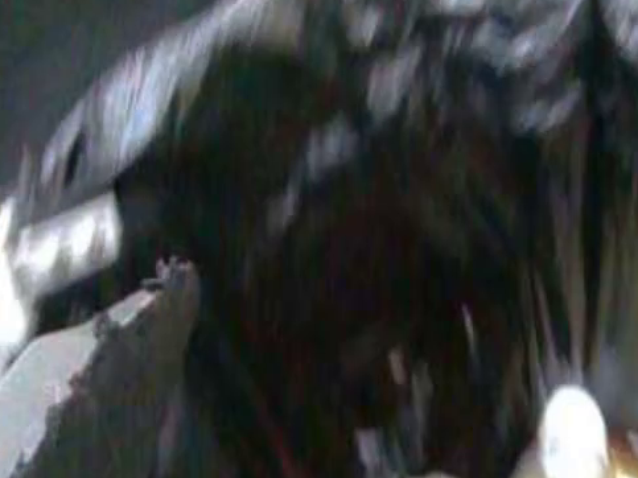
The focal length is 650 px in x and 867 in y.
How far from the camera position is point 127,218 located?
0.232 meters

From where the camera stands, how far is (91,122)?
232 millimetres

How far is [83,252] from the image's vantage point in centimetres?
22.2

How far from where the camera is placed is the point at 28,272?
0.211 meters

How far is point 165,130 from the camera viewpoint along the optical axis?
9.12 inches

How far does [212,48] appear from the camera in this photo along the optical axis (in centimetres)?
23.2

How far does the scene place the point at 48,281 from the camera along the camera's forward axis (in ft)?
0.705

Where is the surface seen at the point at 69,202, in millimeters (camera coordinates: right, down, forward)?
(-80, -8, 224)

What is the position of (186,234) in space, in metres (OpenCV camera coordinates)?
(-0.049, -0.001, 0.255)

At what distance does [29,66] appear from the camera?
1.745 feet

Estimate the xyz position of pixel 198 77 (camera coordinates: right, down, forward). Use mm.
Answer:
(-40, -41, 232)

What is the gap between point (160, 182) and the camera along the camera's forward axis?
239 millimetres
